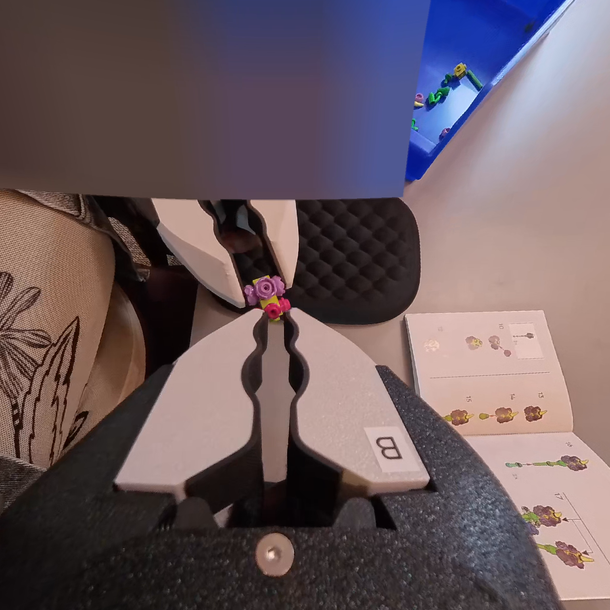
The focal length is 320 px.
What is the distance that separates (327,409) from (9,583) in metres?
0.07

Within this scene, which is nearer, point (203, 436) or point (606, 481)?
point (203, 436)

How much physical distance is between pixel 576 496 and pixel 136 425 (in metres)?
0.28

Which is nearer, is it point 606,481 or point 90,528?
point 90,528

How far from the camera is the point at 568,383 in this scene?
0.28 m

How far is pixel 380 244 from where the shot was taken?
282mm

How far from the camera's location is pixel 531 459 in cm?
23.5

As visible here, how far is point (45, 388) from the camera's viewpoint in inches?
7.05

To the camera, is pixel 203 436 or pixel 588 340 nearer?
pixel 203 436

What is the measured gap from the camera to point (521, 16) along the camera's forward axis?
40.4 centimetres

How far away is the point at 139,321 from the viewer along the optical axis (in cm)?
25.8

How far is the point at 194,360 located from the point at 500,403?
0.26 metres

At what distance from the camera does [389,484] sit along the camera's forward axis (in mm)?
63

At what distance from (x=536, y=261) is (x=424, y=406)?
293 millimetres

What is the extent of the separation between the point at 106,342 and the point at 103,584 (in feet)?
0.75

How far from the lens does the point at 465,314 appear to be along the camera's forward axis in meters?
0.28

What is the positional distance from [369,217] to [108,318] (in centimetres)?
23.0

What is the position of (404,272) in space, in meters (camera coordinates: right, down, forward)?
(0.081, -0.026, 0.276)

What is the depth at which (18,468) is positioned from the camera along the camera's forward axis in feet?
0.51

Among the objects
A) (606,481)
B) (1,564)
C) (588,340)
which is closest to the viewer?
(1,564)

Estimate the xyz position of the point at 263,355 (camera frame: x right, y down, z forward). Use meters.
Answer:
(-0.036, 0.043, 0.264)

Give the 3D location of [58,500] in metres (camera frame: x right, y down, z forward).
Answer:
(-0.047, 0.037, 0.054)

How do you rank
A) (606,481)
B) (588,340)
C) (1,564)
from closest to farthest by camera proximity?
1. (1,564)
2. (606,481)
3. (588,340)
